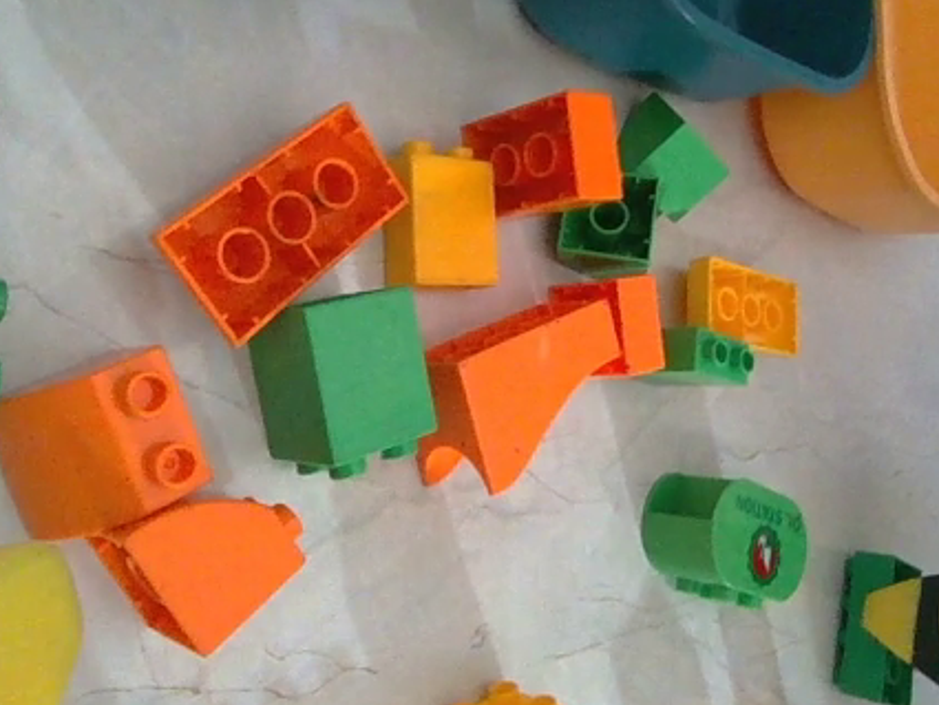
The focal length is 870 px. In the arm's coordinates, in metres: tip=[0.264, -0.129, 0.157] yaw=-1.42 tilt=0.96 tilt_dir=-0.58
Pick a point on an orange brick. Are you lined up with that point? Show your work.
Orange brick: at (100, 449)
Spot straight below the gripper: (117, 520)
Offset right in the image ≈ -0.004 m
Offset up in the image ≈ 0.014 m
Image right, in the arm's axes = (cos(yaw), sin(yaw)) = (cos(-1.42), sin(-1.42)) = (0.150, -0.989)
Image up, in the arm's axes = (-sin(yaw), cos(yaw)) = (0.989, 0.150)
Move = offset right × image right + offset up × image up = -0.004 × (0.150, -0.989) + 0.014 × (0.989, 0.150) = (0.013, 0.006) m
Goal = tip + move = (0.264, -0.129) + (0.013, 0.006) = (0.277, -0.123) m
Length of the move = √(0.013² + 0.006²) = 0.014 m
Lined up (within 0.02 m)? 0.014 < 0.02, so yes
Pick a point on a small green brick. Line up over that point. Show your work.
Small green brick: at (659, 146)
Spot straight below the gripper: (117, 520)
Offset right in the image ≈ 0.179 m
Offset up in the image ≈ 0.118 m
Image right, in the arm's axes = (cos(yaw), sin(yaw)) = (cos(-1.42), sin(-1.42)) = (0.150, -0.989)
Image up, in the arm's axes = (-sin(yaw), cos(yaw)) = (0.989, 0.150)
Move = offset right × image right + offset up × image up = 0.179 × (0.150, -0.989) + 0.118 × (0.989, 0.150) = (0.144, -0.159) m
Goal = tip + move = (0.264, -0.129) + (0.144, -0.159) = (0.408, -0.288) m
Length of the move = √(0.144² + (-0.159)²) = 0.215 m
Lined up before the move (within 0.02 m)? 0.215 ≥ 0.02, so no
